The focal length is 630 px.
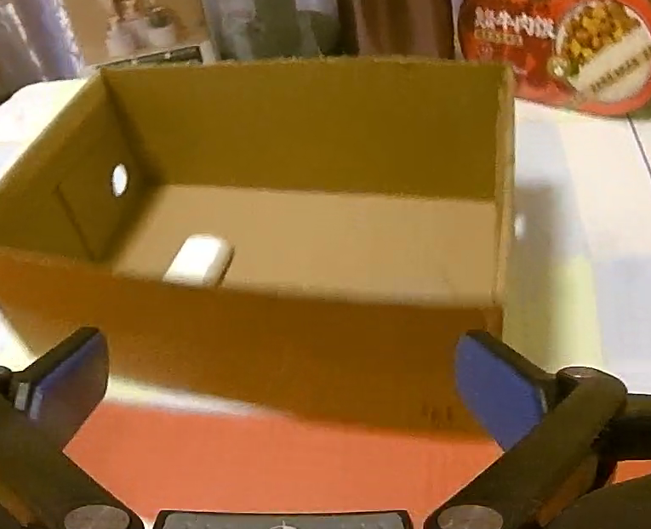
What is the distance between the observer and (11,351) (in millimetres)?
459

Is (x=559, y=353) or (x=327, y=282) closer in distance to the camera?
(x=559, y=353)

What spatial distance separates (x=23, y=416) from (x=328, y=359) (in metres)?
0.26

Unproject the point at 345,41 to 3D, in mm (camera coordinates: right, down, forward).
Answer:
(21, -217, 597)

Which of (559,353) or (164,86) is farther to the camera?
(164,86)

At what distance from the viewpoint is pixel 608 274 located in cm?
43.0

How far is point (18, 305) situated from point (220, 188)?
226mm

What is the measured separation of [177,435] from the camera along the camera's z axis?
39.7cm

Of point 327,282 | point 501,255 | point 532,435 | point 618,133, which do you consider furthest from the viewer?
point 618,133

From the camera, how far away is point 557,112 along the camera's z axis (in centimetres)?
56.9

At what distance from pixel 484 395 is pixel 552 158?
1.493 feet

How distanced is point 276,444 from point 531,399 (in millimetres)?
307

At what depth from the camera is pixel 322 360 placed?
1.090 feet

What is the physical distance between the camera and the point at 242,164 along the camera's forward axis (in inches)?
20.96

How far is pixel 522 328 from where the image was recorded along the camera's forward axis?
0.41 meters

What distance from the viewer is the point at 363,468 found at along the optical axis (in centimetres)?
36.6

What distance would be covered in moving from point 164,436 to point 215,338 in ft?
0.33

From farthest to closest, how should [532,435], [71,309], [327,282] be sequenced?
[327,282], [71,309], [532,435]

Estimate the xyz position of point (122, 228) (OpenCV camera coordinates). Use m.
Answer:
(-0.179, -0.030, 0.541)

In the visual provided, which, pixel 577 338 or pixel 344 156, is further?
pixel 344 156

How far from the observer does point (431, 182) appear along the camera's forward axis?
496 millimetres

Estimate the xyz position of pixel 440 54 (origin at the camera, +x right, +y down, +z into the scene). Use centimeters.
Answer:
(11.1, -19.7, 57.5)
